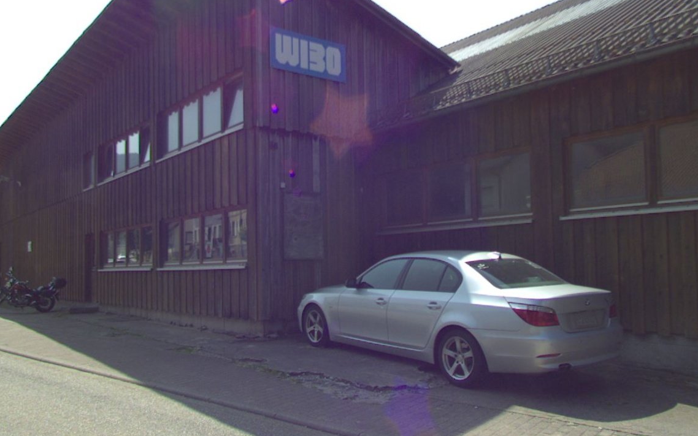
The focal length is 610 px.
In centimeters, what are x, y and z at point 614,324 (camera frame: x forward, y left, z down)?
(672, -281, 110)

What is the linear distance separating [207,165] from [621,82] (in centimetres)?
725

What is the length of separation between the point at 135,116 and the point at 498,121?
9164 mm

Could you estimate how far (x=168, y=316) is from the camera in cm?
1330

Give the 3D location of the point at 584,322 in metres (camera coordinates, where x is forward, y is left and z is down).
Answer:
(6.55, -2.45, 1.07)

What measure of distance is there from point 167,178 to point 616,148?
889 cm

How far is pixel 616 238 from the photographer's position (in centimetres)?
821

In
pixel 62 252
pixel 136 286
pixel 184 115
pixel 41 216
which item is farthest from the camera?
pixel 41 216

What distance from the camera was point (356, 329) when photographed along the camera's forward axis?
8.33 metres

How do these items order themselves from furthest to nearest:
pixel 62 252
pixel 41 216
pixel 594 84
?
pixel 41 216, pixel 62 252, pixel 594 84

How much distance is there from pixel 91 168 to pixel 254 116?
10.1 metres

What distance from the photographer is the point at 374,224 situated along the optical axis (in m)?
11.8

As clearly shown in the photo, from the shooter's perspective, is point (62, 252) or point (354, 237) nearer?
point (354, 237)

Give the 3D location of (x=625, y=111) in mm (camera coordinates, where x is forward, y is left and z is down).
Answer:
(8216, -3547, -1326)

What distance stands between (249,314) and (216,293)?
4.14ft

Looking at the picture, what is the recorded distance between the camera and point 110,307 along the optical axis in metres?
16.3

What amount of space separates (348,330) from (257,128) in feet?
12.6

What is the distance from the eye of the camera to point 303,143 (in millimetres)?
10928

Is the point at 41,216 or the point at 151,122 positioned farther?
the point at 41,216

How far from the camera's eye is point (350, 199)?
11.5 metres

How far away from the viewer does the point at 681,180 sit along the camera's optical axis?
29.3ft

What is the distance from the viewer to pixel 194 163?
1225cm

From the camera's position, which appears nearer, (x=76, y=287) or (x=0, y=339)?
(x=0, y=339)
